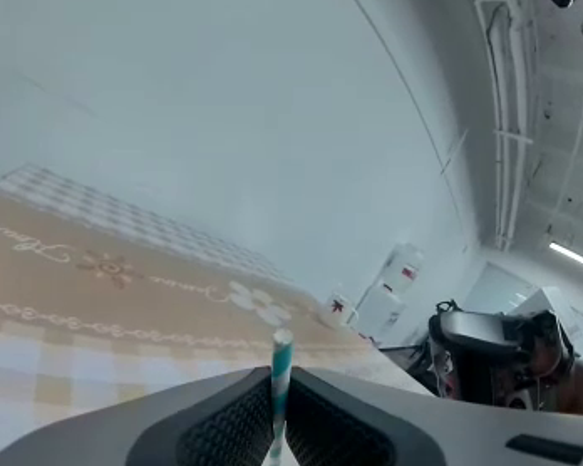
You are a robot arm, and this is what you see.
Relative to the camera, the spot at (87, 247) sits at a depth of 35 cm.
Looking at the spot at (312, 193) and the spot at (337, 233), the one further back is the spot at (337, 233).
The spot at (201, 237) is at a depth of 84 cm.
The spot at (491, 170) is at a depth of 243 cm.
